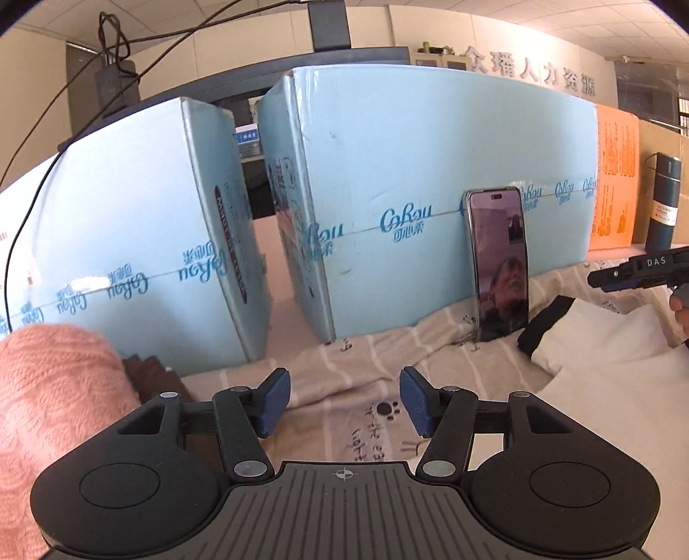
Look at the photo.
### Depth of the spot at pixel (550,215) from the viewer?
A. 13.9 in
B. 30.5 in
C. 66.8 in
A

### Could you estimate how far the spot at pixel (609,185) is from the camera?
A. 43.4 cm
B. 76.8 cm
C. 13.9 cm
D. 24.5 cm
A

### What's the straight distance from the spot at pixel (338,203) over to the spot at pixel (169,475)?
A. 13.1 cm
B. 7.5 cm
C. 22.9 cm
C

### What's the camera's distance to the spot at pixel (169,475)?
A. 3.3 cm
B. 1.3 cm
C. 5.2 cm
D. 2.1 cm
C

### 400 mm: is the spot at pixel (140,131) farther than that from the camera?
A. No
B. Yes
A

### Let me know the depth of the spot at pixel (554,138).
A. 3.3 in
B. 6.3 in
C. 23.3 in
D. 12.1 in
D

